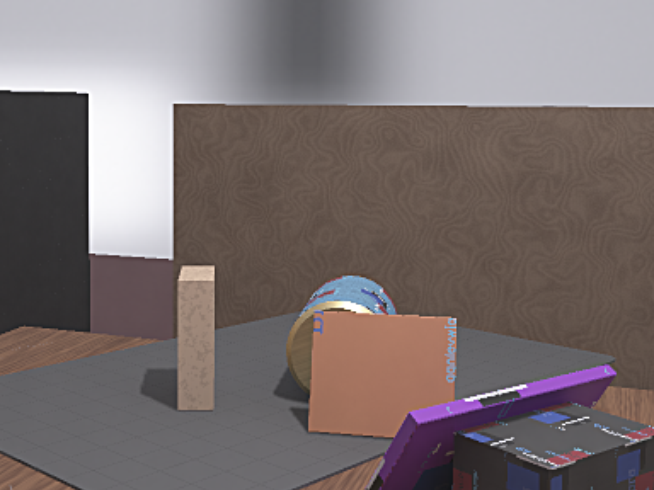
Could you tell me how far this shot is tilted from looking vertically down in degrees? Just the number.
82
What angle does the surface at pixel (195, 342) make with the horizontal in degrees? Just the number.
90
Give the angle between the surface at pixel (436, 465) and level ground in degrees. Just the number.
58
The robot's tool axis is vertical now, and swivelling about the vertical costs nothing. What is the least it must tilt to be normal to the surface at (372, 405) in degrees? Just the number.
75
